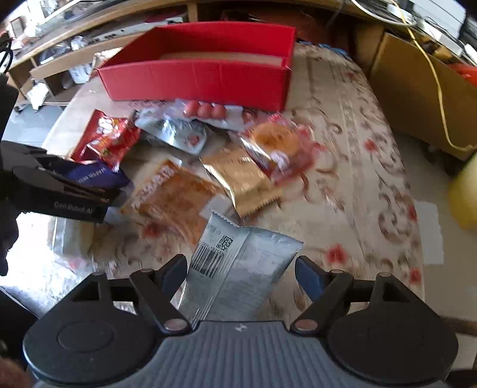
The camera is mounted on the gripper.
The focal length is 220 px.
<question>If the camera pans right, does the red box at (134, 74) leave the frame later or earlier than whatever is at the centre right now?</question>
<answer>earlier</answer>
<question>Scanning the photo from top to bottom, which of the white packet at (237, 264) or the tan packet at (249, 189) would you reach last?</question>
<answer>the white packet</answer>
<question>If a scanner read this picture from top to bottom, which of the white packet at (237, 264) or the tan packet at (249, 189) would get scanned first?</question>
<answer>the tan packet</answer>
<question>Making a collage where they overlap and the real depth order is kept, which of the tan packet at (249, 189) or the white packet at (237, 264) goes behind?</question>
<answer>the tan packet</answer>
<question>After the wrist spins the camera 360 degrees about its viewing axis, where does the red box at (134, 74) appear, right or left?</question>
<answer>left</answer>
